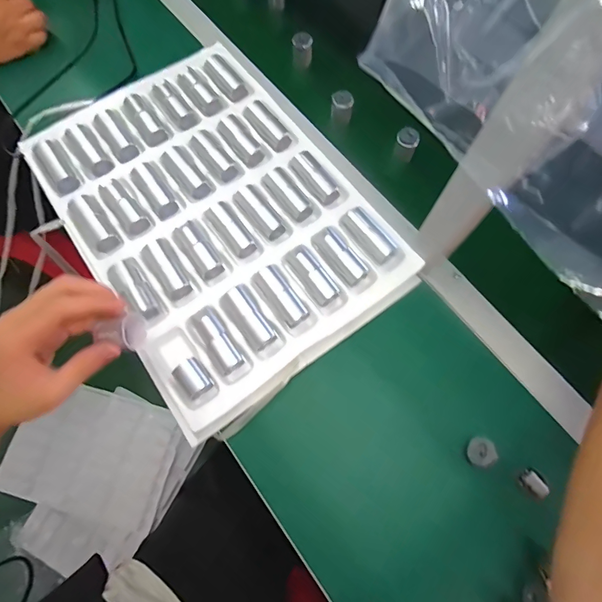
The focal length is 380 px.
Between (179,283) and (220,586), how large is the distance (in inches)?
14.83

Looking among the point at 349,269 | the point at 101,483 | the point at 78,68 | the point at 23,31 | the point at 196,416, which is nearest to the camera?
the point at 196,416

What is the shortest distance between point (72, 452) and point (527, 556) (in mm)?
1059

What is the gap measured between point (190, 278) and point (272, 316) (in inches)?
4.19

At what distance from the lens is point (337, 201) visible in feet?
1.570

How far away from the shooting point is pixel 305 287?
443 mm

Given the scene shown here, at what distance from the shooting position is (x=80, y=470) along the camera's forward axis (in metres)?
0.991

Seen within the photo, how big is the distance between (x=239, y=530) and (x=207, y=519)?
0.051 m

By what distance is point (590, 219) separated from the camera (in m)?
0.431

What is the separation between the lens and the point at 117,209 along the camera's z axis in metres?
0.461

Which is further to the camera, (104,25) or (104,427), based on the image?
(104,427)

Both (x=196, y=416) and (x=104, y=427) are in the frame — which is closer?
(x=196, y=416)

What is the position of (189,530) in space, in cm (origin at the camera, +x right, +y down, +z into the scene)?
(-15.1, 30.9, 50.6)

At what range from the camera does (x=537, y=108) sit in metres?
0.205

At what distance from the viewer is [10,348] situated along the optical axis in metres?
0.273

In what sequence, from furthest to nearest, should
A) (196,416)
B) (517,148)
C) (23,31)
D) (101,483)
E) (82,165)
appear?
1. (101,483)
2. (23,31)
3. (82,165)
4. (196,416)
5. (517,148)

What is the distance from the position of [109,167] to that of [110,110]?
8.2 cm

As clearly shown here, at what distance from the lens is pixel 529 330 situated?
0.436 metres

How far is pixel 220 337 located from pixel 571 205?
1.418 ft

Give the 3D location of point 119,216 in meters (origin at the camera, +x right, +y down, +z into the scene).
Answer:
(-0.222, -0.103, 0.459)

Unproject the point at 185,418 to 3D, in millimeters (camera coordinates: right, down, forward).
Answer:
(-119, 121, 386)

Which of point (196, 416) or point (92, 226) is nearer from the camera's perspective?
point (196, 416)

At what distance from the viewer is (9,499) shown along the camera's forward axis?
3.140 ft
